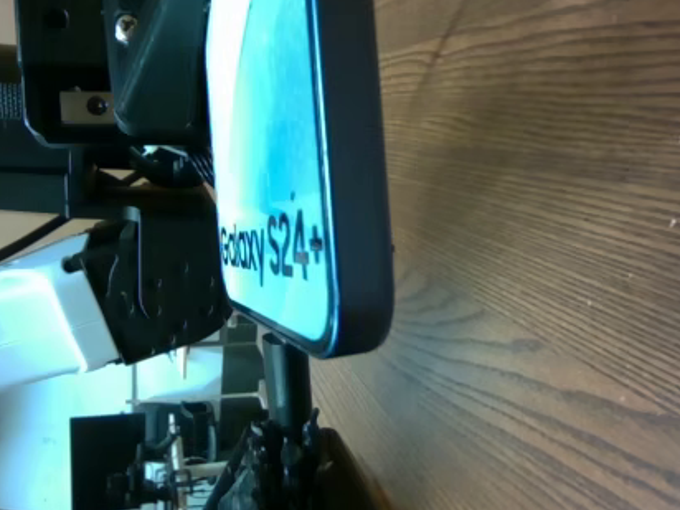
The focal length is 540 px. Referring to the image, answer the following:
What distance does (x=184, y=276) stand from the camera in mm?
236

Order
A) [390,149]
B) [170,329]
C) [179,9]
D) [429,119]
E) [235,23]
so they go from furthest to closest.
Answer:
[390,149], [429,119], [170,329], [179,9], [235,23]

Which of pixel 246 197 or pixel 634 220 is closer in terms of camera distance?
pixel 246 197

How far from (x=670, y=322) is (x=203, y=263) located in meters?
0.188

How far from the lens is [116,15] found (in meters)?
0.129

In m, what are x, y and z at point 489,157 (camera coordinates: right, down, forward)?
(0.084, -0.055, 0.307)

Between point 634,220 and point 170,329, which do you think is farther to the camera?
point 170,329

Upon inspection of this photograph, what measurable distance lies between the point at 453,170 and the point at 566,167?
95mm

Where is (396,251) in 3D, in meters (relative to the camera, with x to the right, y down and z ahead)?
(0.043, -0.003, 0.411)

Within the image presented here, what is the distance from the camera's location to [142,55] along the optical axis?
4.71 inches

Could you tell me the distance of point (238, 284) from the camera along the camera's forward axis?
10.3 centimetres

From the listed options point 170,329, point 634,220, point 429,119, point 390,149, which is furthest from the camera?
point 390,149

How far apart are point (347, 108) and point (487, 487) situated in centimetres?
29.8

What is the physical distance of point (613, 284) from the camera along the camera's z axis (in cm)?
22.9

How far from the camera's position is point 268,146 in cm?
7.5

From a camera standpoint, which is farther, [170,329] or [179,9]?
[170,329]

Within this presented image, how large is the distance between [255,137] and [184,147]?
105 millimetres

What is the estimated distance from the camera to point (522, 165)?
0.282 m

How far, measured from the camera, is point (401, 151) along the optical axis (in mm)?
406

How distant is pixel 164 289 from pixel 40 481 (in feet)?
15.166

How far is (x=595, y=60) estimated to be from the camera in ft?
0.788

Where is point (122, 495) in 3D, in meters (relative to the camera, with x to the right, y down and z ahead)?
(-1.431, 1.589, 3.423)

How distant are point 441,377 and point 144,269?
205 millimetres
